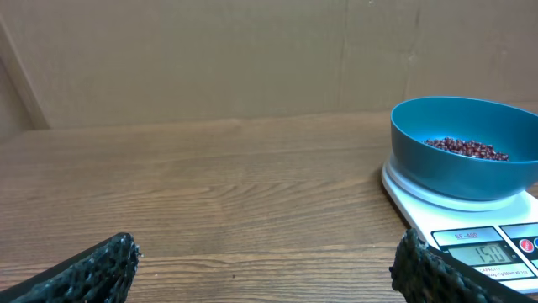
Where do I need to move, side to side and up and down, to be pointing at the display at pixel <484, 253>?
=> 8.2 in right, then 5.2 in down
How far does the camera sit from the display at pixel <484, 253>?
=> 10.3 in
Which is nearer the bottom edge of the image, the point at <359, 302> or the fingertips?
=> The point at <359, 302>
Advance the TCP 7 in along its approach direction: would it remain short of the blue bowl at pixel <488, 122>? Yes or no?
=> Yes
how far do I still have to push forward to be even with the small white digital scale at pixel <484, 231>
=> 5.7 in
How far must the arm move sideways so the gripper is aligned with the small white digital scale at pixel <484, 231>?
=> 8.8 in right
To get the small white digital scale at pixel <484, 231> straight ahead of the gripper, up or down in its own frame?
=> Down
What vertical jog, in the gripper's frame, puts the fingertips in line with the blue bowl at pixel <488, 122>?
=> 1.9 in down
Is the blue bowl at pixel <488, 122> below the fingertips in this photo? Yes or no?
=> No
